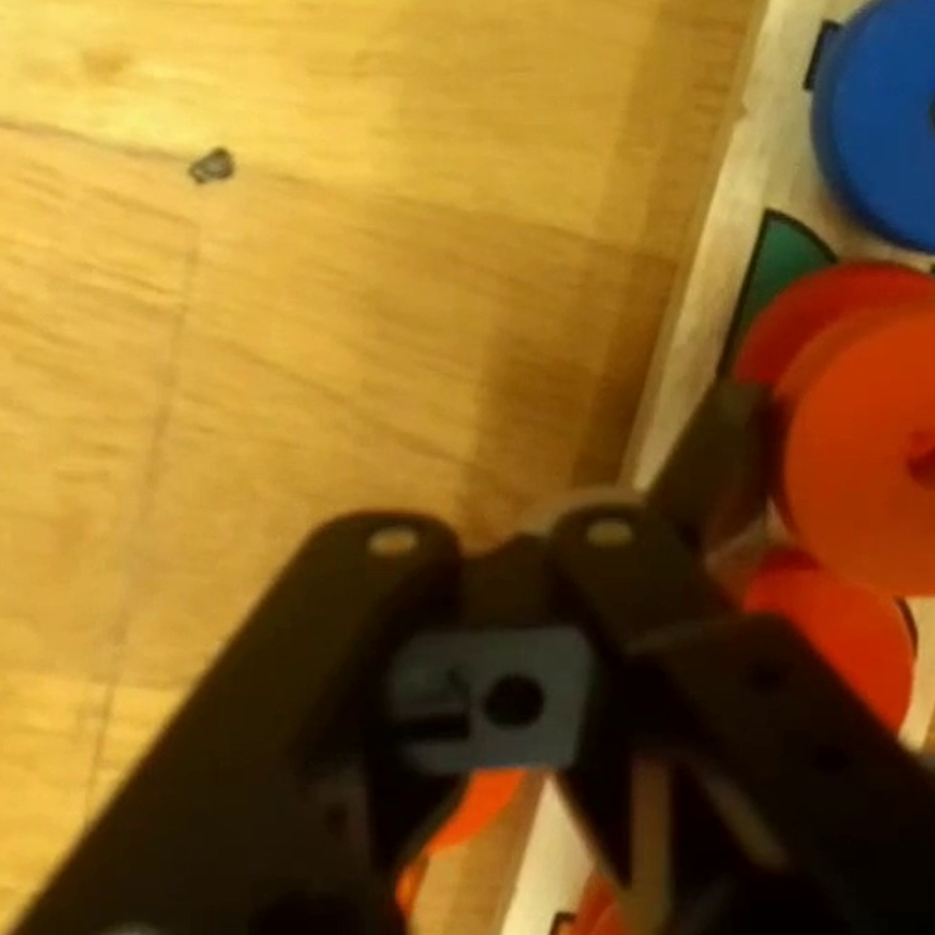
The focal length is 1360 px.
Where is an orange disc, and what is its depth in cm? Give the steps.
Location: (921, 392)
Edges: (923, 306), (929, 594)
Size in the image = sqrt((929 - 923)**2 + (594 - 306)**2) = 288 px
Actual size ~ 3.4 cm
Depth = focal length * actual size / size in the image = 1360 * 3.4 / 288 = 16.1 cm
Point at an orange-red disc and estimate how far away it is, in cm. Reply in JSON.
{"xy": [847, 618], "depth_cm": 18.3}
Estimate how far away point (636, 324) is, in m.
0.199
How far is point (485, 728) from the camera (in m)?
0.115
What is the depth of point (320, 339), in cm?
19.2
